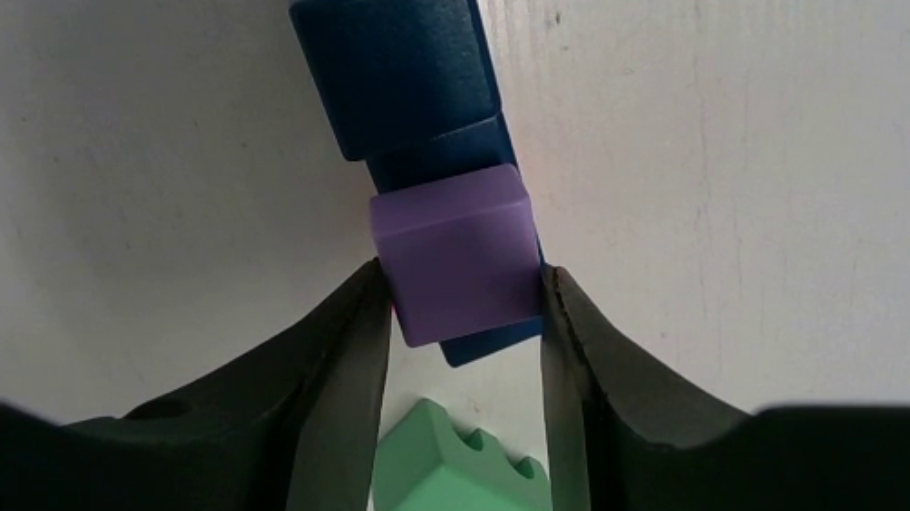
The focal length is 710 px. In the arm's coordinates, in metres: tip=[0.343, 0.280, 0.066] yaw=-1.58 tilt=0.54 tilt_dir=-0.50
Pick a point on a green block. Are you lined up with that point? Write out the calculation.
Green block: at (450, 493)
Where the gripper would land: (467, 280)
Error right in the image ≈ 0.001 m
Error up in the image ≈ -0.088 m
Image right, in the arm's axes = (cos(yaw), sin(yaw)) = (cos(-1.58), sin(-1.58)) = (-0.009, -1.000)
Image up, in the arm's axes = (-sin(yaw), cos(yaw)) = (1.000, -0.009)
Move = error right * image right + error up * image up = 0.001 * (-0.009, -1.000) + (-0.088) * (1.000, -0.009) = (-0.088, 0.000) m
New position = tip + move = (0.343, 0.280) + (-0.088, 0.000) = (0.255, 0.280) m
Distance to move = sqrt((-0.088)^2 + 0.000^2) = 0.088 m
Lined up (within 0.02 m)? 0.088 >= 0.02, so no
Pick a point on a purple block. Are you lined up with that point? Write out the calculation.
Purple block: at (454, 236)
Where the gripper would land: (467, 280)
Error right in the image ≈ -0.004 m
Error up in the image ≈ 0.014 m
Image right, in the arm's axes = (cos(yaw), sin(yaw)) = (cos(-1.58), sin(-1.58)) = (-0.009, -1.000)
Image up, in the arm's axes = (-sin(yaw), cos(yaw)) = (1.000, -0.009)
Move = error right * image right + error up * image up = -0.004 * (-0.009, -1.000) + 0.014 * (1.000, -0.009) = (0.014, 0.004) m
New position = tip + move = (0.343, 0.280) + (0.014, 0.004) = (0.357, 0.284) m
Distance to move = sqrt(0.014^2 + 0.004^2) = 0.015 m
Lined up (within 0.02 m)? 0.015 < 0.02, so yes
